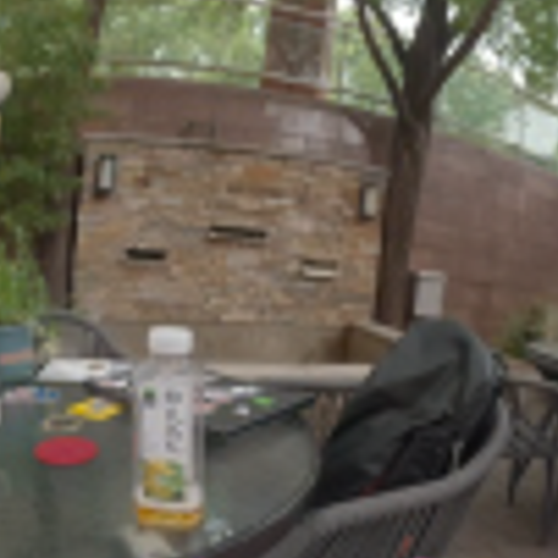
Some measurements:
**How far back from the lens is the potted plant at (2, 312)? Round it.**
0.8 metres

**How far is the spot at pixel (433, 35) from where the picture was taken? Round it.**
3.8 metres

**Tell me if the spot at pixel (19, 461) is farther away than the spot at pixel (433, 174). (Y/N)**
N

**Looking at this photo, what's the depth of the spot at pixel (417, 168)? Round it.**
4.2 metres

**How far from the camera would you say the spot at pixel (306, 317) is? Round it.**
4.1 metres

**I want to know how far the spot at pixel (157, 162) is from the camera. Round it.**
3.6 metres

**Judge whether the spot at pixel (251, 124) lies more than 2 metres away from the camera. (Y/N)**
Y

